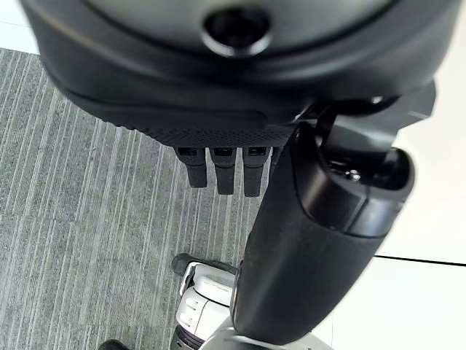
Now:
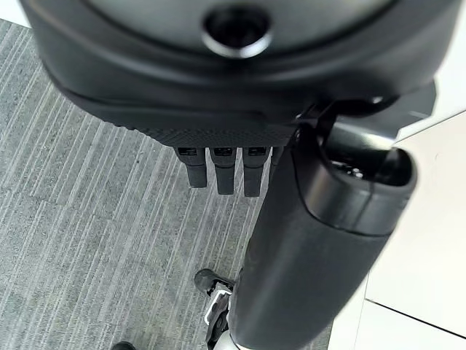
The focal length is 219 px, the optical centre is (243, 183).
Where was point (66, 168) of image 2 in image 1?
[17, 177]
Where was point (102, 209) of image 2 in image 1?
[62, 212]
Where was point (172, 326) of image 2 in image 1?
[157, 315]
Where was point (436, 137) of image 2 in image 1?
hidden
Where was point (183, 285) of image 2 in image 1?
[161, 273]
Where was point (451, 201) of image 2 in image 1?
[395, 139]
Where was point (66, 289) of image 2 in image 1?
[40, 299]
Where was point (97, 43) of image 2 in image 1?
on the gripper
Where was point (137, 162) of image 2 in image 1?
[91, 159]
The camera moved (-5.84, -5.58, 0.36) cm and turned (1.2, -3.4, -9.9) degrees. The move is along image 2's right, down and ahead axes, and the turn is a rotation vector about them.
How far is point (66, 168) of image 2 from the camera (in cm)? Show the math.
Match in image 1: (17, 177)
Lens distortion: small
Without the rotation = (17, 177) rotated by (-1.2, 3.4, 9.9) degrees = (46, 146)
Disparity in y = 146 - 168 = -22 px
Pixels from centre = 146 - 183 = -37 px
Depth = (focal length * move down - pixels from centre * move ahead) / disparity = (219 * (-5.58) - (-37) * 0.36) / (-22) = (-1222.02 - (-13.32)) / (-22) = -1208.7 / (-22) = 54.9 cm
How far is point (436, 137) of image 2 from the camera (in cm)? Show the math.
Match in image 1: hidden, so can't triangulate
Depth ~ 48.4 cm
